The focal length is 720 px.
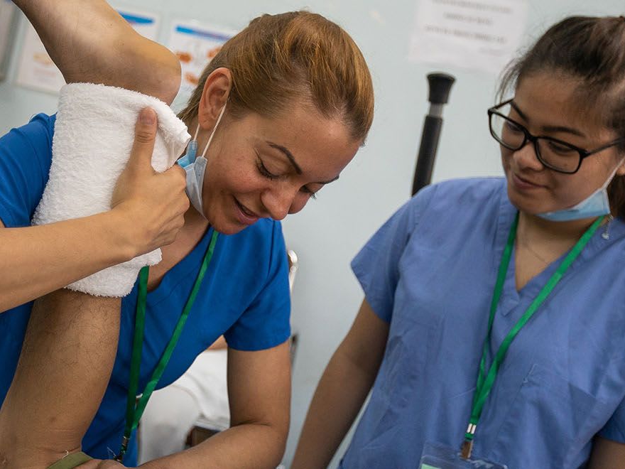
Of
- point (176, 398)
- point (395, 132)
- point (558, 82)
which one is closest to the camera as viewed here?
point (558, 82)

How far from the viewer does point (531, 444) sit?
3.97 ft

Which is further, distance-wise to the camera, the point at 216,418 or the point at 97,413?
the point at 216,418

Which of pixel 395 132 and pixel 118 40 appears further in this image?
pixel 395 132

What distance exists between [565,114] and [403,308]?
1.45 ft

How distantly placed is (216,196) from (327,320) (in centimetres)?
172

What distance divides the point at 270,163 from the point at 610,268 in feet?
2.22

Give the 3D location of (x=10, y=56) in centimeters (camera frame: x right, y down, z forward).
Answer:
(-119, -70, 280)

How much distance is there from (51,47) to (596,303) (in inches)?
38.2

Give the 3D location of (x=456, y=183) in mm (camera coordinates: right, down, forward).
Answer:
(292, -103, 1472)

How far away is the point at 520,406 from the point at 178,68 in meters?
0.79

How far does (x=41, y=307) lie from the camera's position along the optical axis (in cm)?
86

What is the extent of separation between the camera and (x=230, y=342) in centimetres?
121

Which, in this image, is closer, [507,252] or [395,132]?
[507,252]

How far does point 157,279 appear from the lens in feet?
3.61

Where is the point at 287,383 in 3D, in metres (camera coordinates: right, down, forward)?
(-0.04, 0.26, 1.24)

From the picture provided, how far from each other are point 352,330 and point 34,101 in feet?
6.27

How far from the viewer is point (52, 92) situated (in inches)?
110

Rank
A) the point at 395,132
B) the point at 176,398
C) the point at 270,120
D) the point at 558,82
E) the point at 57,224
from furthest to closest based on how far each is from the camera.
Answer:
1. the point at 395,132
2. the point at 176,398
3. the point at 558,82
4. the point at 270,120
5. the point at 57,224

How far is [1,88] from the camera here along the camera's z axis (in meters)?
2.81

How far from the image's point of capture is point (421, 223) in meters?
1.42

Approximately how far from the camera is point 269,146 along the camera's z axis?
37.9 inches

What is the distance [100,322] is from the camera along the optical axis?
857 millimetres
